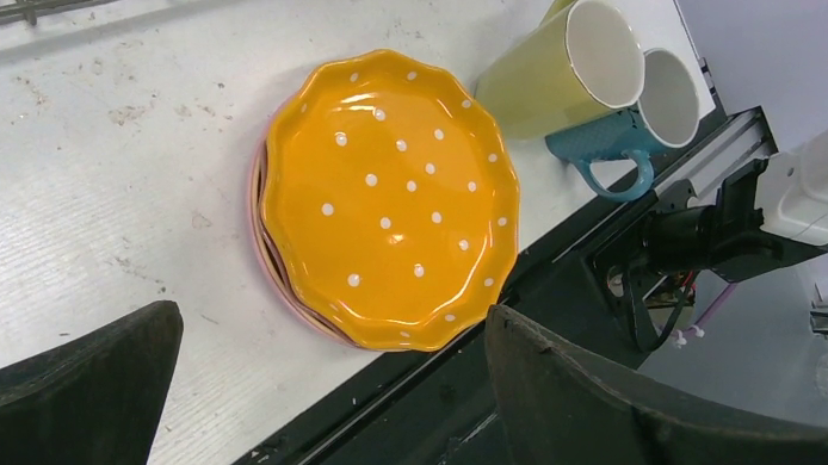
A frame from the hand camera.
What's the distance from the claw tips to the blue mug @ 652,128?
A) 15.2 in B) 7.4 in
A) 15.2 in
How far are you from the pale-yellow mug @ 564,78? Measure from the fingertips.
A) 23.2 in B) 46.9 in C) 5.6 in D) 11.4 in
D) 11.4 in
State the lateral offset of the orange dotted plate @ 391,194 with respect to the gripper tips.
A) right by 1.3 in B) left by 1.3 in
A) right by 1.3 in
how much further does the gripper need to advance to be level with the orange dotted plate @ 391,194
A) 28.0 in B) 6.6 in C) 57.5 in D) 13.6 in
B) 6.6 in
